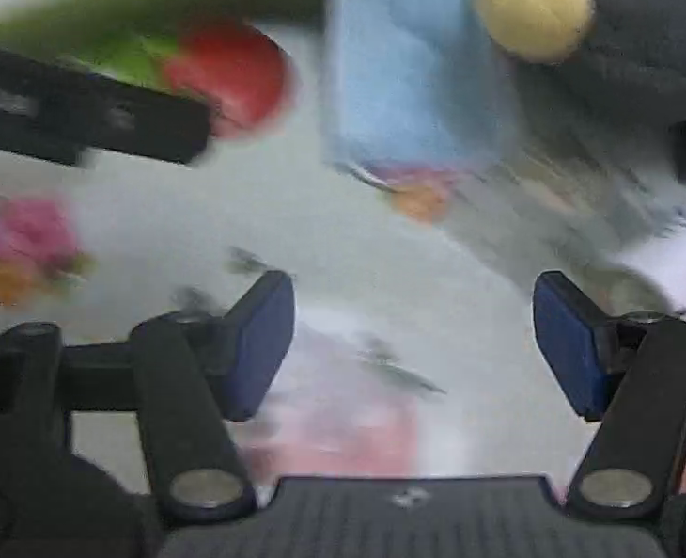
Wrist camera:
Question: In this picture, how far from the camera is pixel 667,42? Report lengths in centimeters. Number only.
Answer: 24.8

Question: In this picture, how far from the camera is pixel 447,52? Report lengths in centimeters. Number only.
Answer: 31.7

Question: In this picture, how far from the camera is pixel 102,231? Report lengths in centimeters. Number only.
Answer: 29.3

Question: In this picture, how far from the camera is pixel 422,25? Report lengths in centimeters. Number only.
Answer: 31.4

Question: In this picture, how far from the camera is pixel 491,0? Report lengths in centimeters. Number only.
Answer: 26.2

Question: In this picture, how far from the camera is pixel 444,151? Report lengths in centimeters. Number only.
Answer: 32.1

